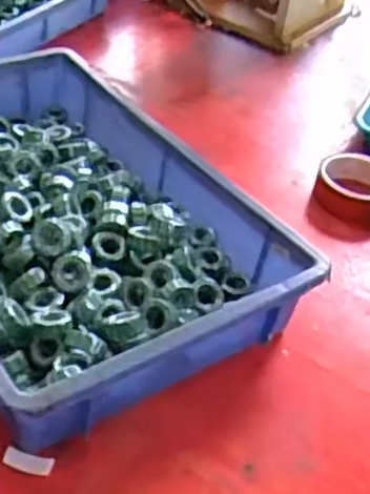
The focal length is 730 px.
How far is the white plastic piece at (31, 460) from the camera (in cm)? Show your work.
Opposite edges: (3, 455), (52, 469)
Real size ≈ 3.6 cm
Size in pixels = √((52 − 3)² + (469 − 455)²) = 51 px
Depth = focal length × real size / size in pixels = 730 × 3.6 / 51 = 51.5 cm
